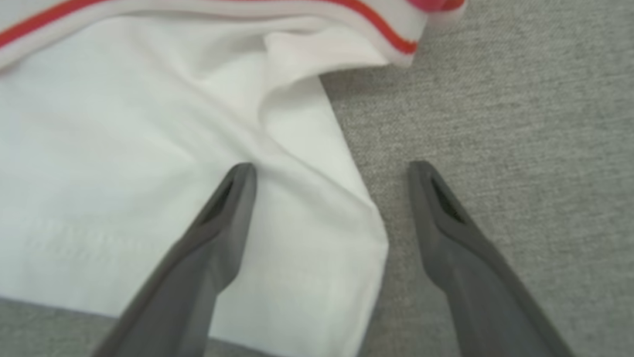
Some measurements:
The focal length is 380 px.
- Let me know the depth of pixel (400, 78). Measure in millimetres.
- Looking through the camera, pixel (400, 78) is about 109 mm away.
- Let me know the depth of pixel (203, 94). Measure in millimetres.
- Looking through the camera, pixel (203, 94) is about 108 mm away.
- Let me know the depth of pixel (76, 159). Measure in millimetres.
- Looking through the camera, pixel (76, 159) is about 107 mm away.
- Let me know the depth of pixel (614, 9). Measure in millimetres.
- Looking through the camera, pixel (614, 9) is about 109 mm away.
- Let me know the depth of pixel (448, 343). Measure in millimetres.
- Looking through the camera, pixel (448, 343) is about 95 mm away.
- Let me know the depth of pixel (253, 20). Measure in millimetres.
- Looking through the camera, pixel (253, 20) is about 106 mm away.
